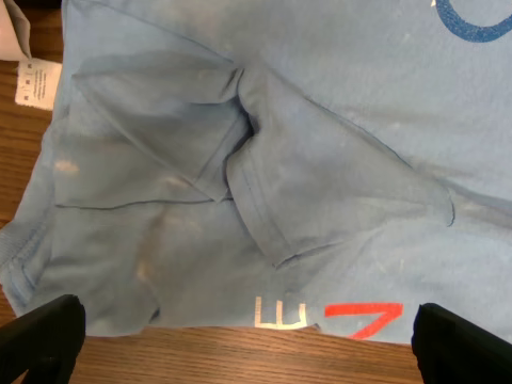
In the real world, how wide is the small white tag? about 0.9 inches
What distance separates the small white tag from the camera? about 7.6 inches
